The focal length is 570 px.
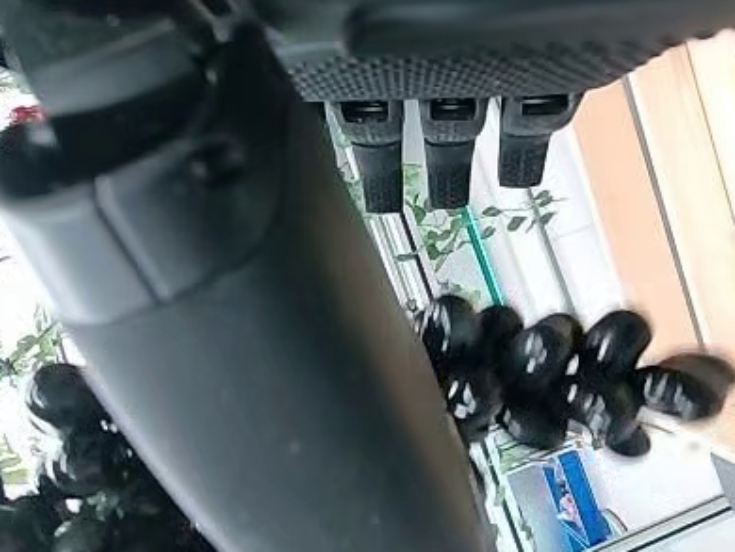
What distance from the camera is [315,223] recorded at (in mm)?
66

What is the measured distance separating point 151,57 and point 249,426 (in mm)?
41

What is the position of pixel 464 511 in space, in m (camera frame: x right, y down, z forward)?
(0.015, 0.037, 0.090)

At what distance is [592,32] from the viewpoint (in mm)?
61

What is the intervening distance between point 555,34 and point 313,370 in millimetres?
47

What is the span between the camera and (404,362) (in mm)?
79

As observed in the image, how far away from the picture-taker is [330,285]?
0.226 feet

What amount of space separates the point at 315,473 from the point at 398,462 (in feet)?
0.041

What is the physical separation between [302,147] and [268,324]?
20mm

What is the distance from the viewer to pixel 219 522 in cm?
7.1

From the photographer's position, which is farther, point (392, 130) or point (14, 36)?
point (392, 130)

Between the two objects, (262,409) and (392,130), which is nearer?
(262,409)

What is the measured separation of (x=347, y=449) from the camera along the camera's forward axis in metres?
0.072

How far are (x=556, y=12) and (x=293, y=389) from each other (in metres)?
0.050

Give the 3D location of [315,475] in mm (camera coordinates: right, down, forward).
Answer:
(-7, 25, 72)

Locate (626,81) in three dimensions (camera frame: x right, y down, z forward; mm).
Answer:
(211, -159, 459)

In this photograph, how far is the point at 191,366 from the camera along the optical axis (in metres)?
0.063

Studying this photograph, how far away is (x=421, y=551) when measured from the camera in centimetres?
8.2

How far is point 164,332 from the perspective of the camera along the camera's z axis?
61mm

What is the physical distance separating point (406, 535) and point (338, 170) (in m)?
0.052

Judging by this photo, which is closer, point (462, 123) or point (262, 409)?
point (262, 409)
